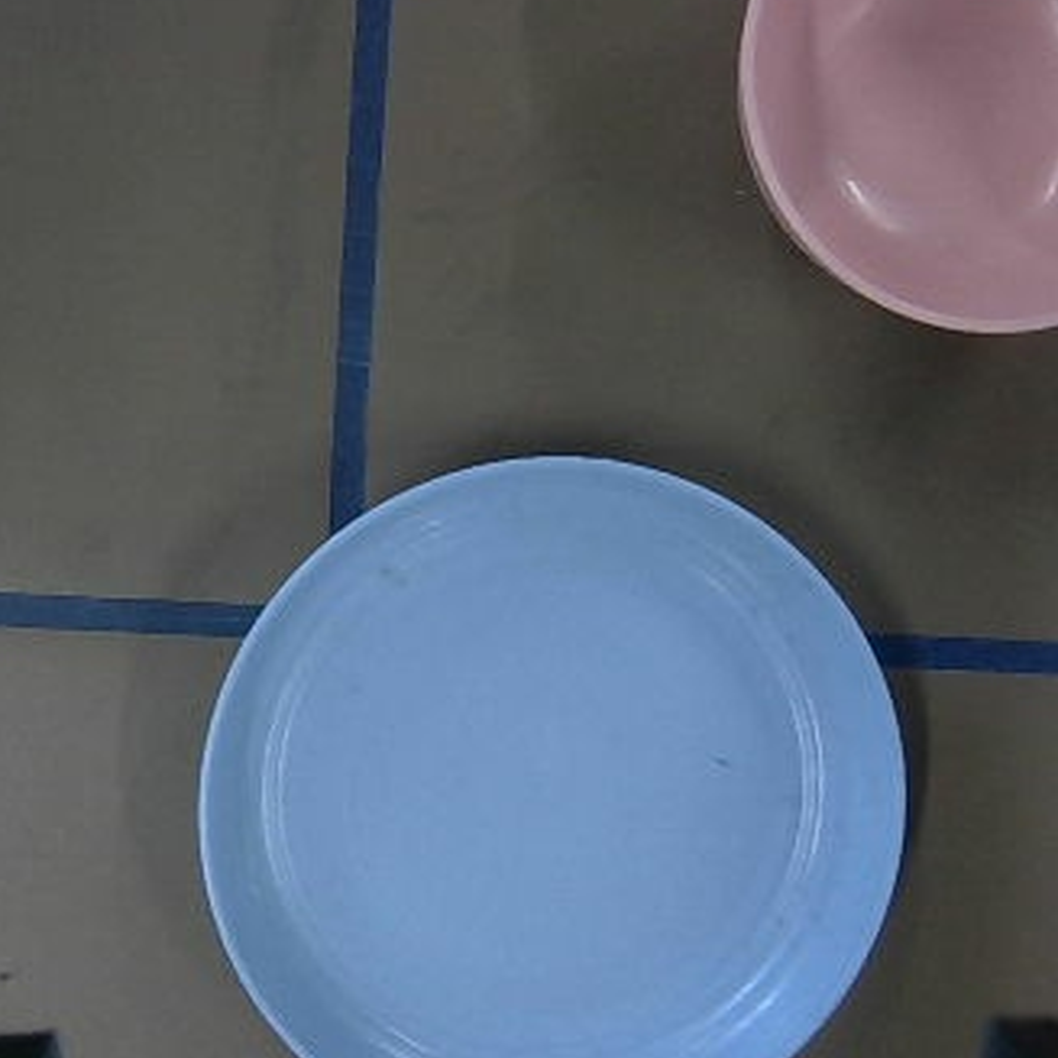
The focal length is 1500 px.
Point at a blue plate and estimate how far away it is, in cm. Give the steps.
Pixel: (558, 768)
Endpoints: (202, 807), (901, 807)
Apparent size = 901 − 202 = 699 px
Real size ≈ 20.0 cm
Depth = focal length × real size / apparent size = 1500 × 20.0 / 699 = 42.9 cm
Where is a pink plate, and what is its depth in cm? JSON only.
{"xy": [1001, 56], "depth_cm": 42.9}
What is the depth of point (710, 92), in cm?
43.8
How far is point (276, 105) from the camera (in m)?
0.43
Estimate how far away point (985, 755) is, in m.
0.46
